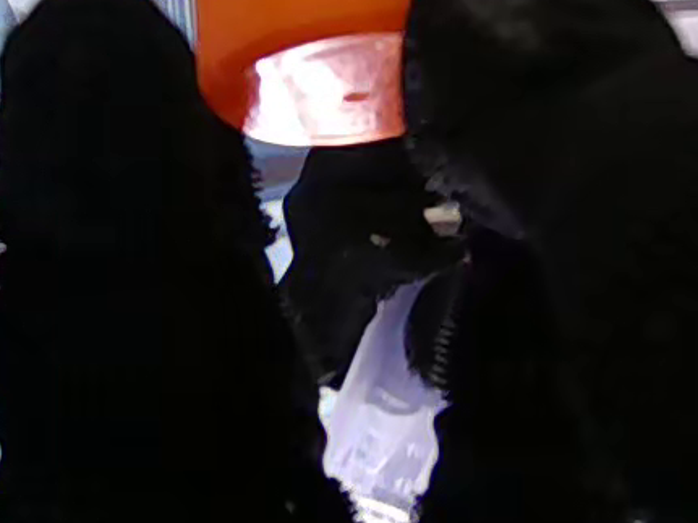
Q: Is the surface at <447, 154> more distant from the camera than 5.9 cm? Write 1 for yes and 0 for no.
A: 1
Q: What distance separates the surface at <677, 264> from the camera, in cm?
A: I'd estimate 6.2 cm.
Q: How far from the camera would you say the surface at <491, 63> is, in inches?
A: 3.2 in from the camera.
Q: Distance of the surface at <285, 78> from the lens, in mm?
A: I'd say 106 mm.
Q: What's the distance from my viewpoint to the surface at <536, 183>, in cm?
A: I'd estimate 7.3 cm.
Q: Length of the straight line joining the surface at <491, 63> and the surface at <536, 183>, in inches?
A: Best guess: 0.6 in.
